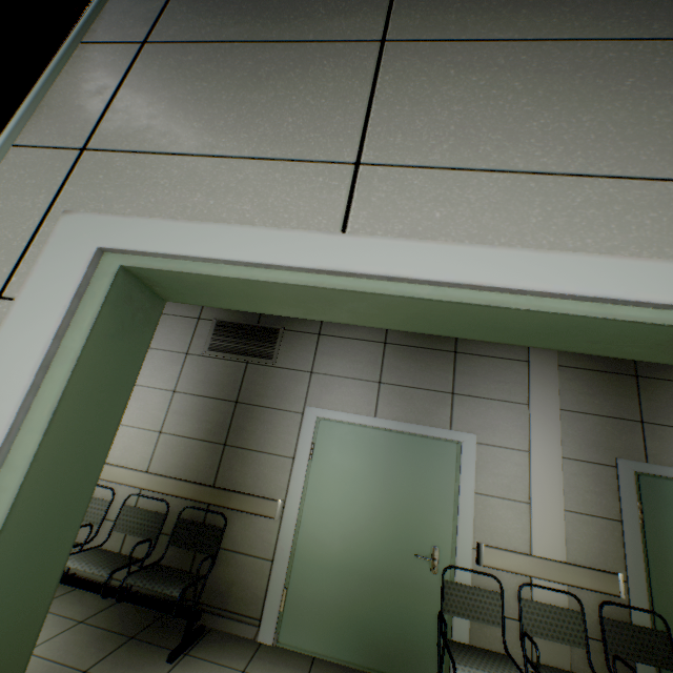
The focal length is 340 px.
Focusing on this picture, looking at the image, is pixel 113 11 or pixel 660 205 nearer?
pixel 660 205

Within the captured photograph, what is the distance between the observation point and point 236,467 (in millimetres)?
3717

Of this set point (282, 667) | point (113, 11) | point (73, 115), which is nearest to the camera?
point (73, 115)

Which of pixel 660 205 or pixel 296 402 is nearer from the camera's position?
pixel 660 205

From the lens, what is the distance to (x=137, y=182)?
0.92 m

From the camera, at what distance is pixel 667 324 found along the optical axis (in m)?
0.64

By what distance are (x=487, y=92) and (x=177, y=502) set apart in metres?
4.26

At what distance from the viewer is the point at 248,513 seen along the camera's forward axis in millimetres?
3539

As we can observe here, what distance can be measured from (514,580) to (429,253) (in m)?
3.70

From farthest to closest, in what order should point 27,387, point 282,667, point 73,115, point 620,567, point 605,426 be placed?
point 605,426 → point 620,567 → point 282,667 → point 73,115 → point 27,387

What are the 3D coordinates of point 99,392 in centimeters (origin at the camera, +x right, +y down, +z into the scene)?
(-57, 14, 81)

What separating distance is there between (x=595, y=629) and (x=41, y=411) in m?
4.35

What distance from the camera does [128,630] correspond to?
2924 millimetres

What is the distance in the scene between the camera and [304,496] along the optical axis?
11.6 feet

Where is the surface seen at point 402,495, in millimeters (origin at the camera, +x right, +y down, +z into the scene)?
(668, 1620, 3422)

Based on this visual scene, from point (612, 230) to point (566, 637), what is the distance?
12.3 ft

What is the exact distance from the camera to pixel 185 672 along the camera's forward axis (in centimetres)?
255

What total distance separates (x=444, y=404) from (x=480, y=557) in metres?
1.45

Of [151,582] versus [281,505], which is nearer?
[151,582]

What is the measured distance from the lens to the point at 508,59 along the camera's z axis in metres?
0.93

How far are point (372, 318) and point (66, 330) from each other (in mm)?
714

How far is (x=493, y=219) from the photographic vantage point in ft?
2.49

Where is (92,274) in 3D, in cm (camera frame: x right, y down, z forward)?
(-59, -15, 81)
